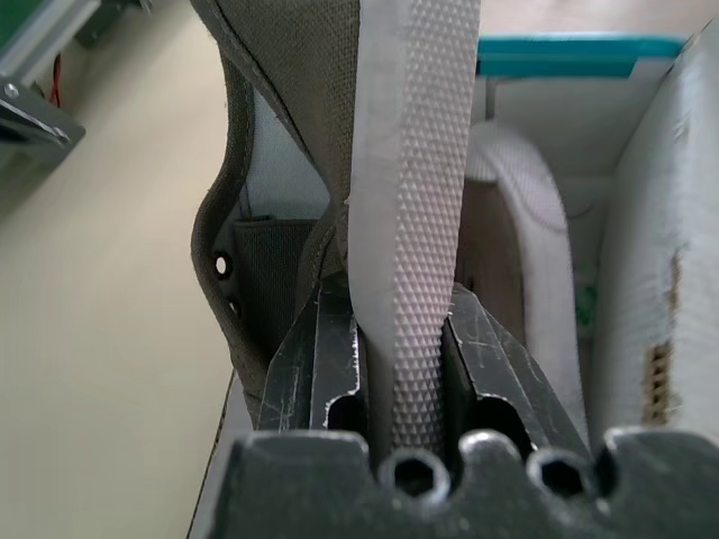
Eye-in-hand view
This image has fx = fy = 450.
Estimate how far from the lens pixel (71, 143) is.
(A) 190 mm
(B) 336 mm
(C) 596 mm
B
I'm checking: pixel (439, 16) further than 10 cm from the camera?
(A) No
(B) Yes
A
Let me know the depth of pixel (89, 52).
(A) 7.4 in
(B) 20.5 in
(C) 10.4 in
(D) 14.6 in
D
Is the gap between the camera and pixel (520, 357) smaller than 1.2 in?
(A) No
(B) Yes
A
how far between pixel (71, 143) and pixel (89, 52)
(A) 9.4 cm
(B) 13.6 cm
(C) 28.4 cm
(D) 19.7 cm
A
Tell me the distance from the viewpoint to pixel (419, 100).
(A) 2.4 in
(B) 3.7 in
A
